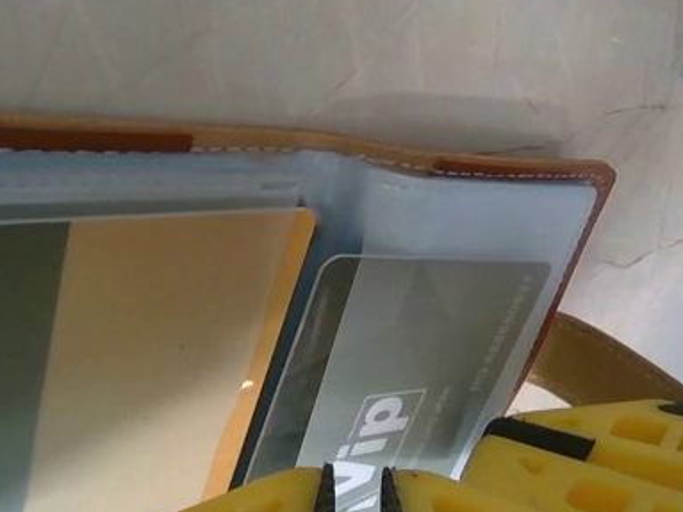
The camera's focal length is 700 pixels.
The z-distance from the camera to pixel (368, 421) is 12.7cm.
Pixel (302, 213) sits 9.5cm from the camera.
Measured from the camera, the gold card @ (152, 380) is 9.4cm away.
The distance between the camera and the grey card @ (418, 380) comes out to 13.0cm.
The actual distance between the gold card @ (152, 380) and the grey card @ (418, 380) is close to 5.3cm.
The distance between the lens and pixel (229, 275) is 9.3cm.
